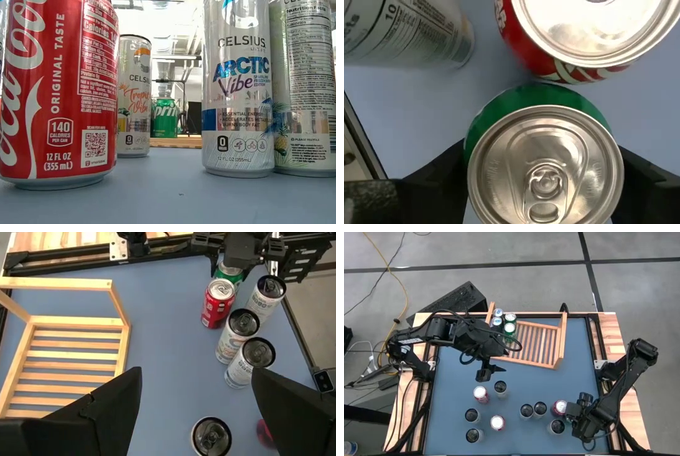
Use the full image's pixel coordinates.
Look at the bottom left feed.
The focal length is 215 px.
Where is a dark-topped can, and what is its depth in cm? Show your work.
Pixel: (210, 435)
Edges: (191, 436), (231, 436)
Apparent size = 231 − 191 = 40 px
Physical size ≈ 5.6 cm
Depth = focal length × physical size / apparent size = 215 × 5.6 / 40 = 30.1 cm
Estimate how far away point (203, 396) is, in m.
0.469
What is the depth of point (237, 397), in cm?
46.8
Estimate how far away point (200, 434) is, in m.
0.300
